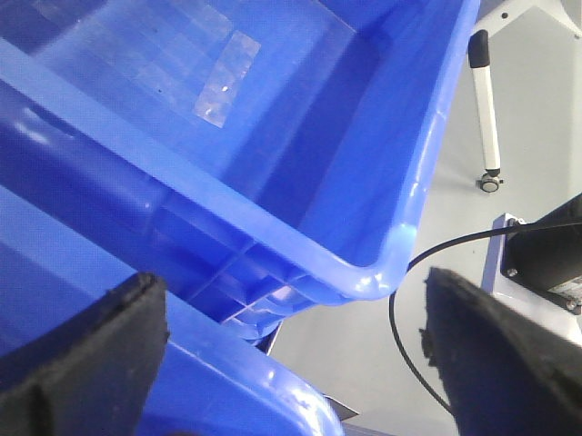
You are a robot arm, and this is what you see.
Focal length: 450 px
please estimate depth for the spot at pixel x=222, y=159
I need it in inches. 15.5 in
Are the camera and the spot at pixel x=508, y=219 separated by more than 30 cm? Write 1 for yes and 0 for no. 1
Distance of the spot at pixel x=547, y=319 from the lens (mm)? 479 mm
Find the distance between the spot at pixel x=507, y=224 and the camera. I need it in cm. 53.7 cm
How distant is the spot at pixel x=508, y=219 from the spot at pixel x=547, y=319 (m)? 0.121 m
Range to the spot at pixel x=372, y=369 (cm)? 117.6 cm
